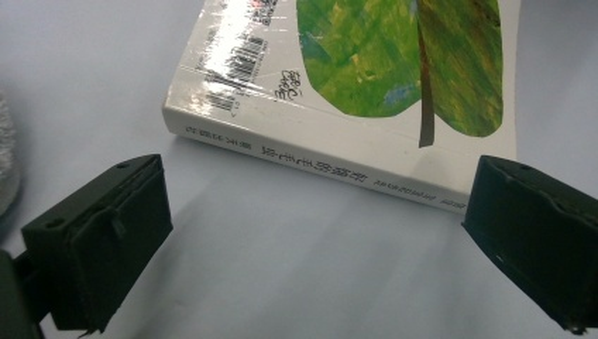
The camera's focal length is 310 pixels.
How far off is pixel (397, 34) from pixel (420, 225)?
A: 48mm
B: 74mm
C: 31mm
B
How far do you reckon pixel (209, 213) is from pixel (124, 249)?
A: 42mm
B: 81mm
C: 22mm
A
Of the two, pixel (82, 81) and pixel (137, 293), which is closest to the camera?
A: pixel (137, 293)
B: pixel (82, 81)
A
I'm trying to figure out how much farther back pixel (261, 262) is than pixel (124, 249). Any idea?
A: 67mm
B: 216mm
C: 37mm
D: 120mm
C
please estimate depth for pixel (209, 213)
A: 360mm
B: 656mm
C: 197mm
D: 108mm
D
